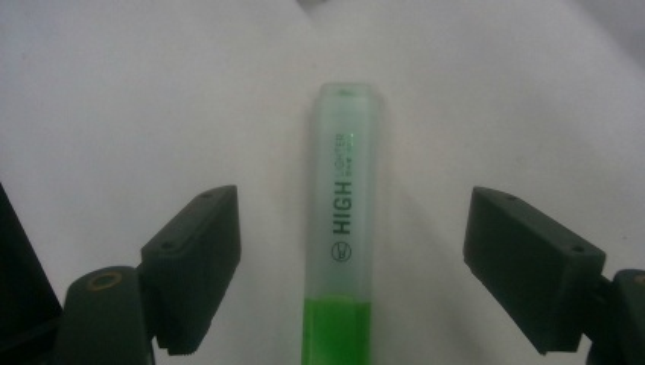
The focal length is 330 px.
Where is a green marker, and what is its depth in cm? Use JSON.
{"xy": [339, 248], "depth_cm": 11.6}
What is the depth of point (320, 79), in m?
0.141
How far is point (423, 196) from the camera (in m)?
0.131
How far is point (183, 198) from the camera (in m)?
0.138
